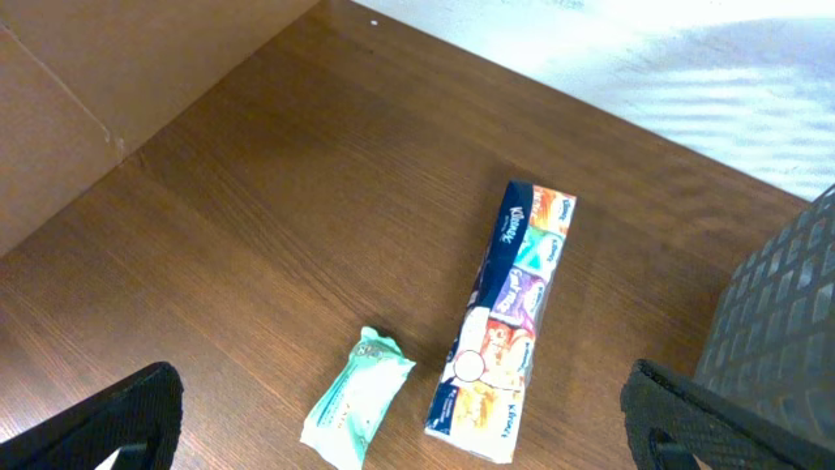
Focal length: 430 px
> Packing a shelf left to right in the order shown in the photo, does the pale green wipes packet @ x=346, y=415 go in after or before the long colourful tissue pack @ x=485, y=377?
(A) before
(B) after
(A) before
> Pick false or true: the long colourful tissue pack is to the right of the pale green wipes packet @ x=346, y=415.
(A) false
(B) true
(B) true
